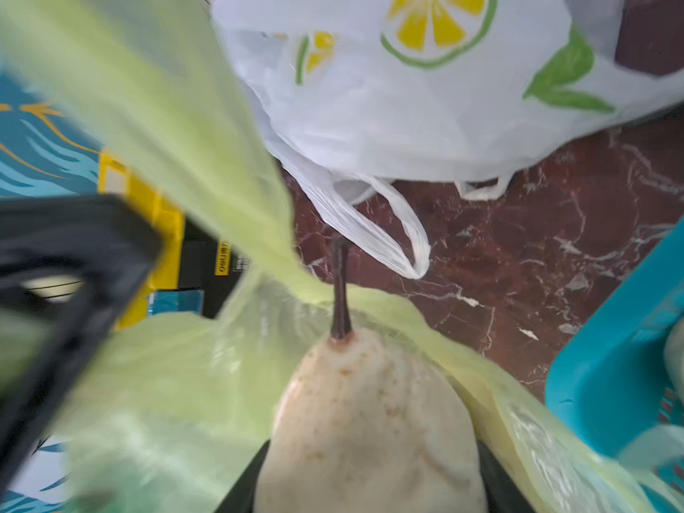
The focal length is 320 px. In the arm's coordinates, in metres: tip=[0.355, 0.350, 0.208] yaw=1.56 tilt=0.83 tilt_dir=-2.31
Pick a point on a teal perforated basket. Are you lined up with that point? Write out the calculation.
Teal perforated basket: at (608, 392)
Where the gripper would land, going straight down: (531, 357)
Offset right in the image ~ 0.051 m
Offset up in the image ~ 0.003 m
Image right, in the arm's axes = (cos(yaw), sin(yaw)) = (cos(1.56), sin(1.56)) = (0.011, 1.000)
Image up, in the arm's axes = (-sin(yaw), cos(yaw)) = (-1.000, 0.011)
Move = offset right * image right + offset up * image up = 0.051 * (0.011, 1.000) + 0.003 * (-1.000, 0.011) = (-0.002, 0.051) m
Goal = tip + move = (0.355, 0.350) + (-0.002, 0.051) = (0.353, 0.401) m
Distance to move = sqrt((-0.002)**2 + 0.051**2) = 0.051 m
Lined up (within 0.02 m)? 0.051 >= 0.02, so no
